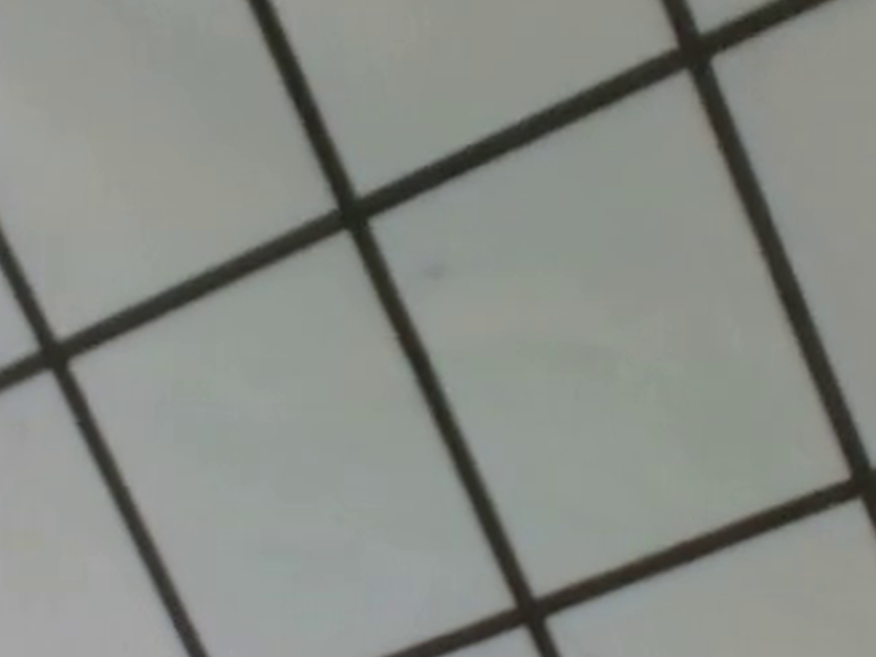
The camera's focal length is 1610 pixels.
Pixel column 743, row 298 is 0.00 m above the work surface.
